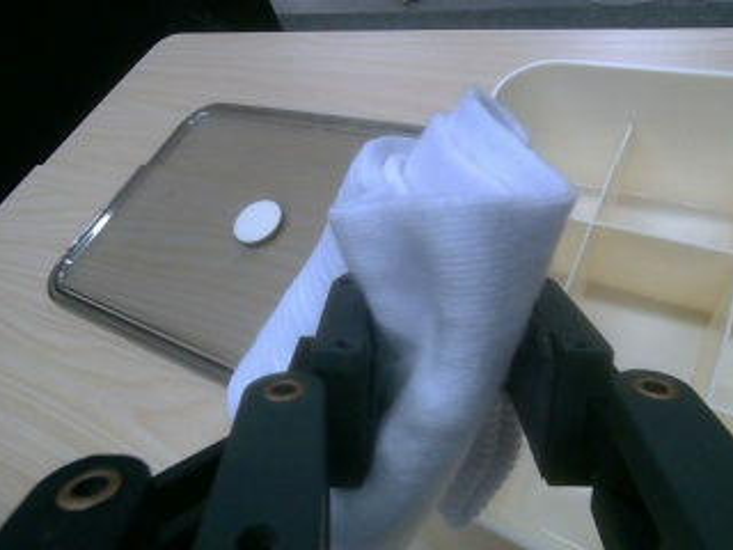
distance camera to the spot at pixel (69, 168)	457 millimeters
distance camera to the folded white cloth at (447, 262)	74 millimeters
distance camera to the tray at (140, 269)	354 millimeters
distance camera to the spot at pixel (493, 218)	70 millimeters
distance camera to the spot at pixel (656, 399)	63 millimeters
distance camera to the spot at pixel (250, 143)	394 millimeters
